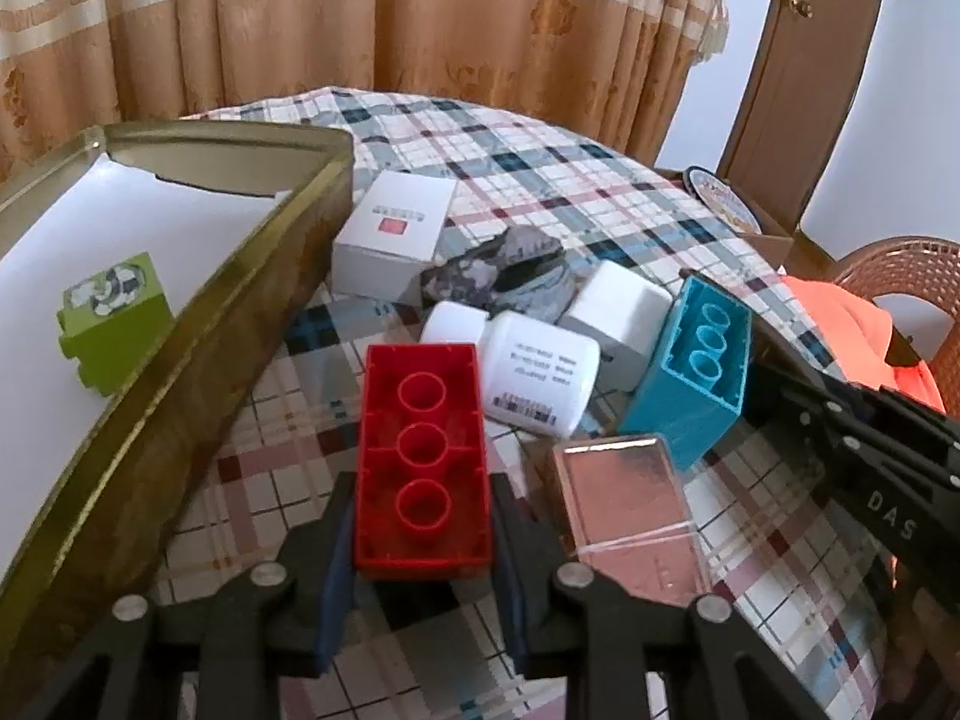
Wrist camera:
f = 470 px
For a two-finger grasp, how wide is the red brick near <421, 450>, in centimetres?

about 3 centimetres

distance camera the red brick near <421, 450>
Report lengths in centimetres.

about 12 centimetres

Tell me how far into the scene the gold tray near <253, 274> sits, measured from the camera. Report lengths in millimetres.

about 137 millimetres

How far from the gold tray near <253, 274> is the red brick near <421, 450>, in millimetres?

about 75 millimetres

